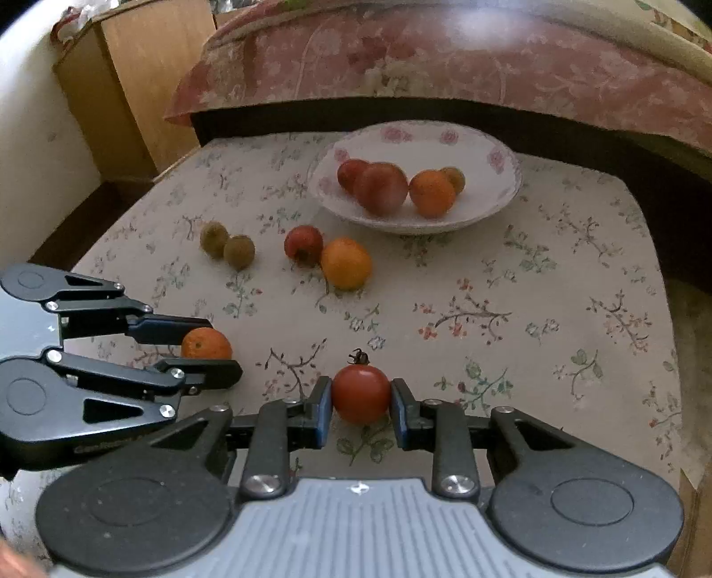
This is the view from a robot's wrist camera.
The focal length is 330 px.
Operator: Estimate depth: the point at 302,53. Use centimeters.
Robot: 31.8 centimeters
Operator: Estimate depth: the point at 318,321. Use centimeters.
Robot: 21.2 centimeters
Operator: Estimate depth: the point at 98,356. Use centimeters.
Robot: 21.4 centimeters
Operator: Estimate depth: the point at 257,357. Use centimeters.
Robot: 20.1 centimeters
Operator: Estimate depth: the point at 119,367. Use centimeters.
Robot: 11.6 centimeters
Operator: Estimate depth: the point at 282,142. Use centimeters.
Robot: 39.0 centimeters
